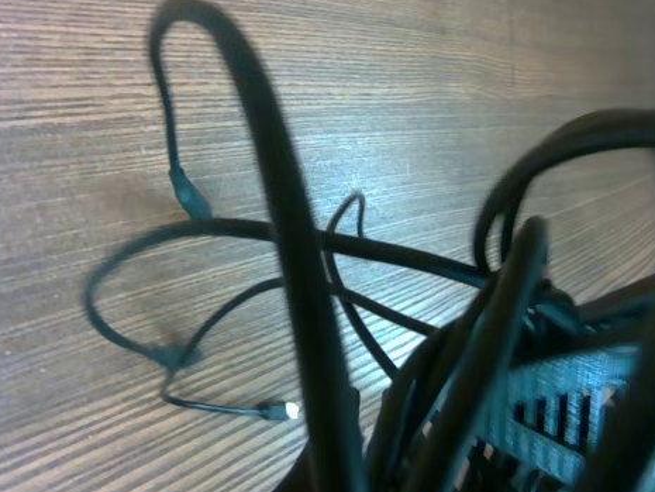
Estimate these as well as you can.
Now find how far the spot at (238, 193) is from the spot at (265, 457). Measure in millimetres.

157

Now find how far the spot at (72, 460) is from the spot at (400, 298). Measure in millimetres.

214

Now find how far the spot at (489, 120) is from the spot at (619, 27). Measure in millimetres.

305

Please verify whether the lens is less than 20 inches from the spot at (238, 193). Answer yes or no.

Yes.

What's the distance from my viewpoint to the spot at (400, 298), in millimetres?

334

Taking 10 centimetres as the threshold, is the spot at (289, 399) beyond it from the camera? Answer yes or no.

Yes.

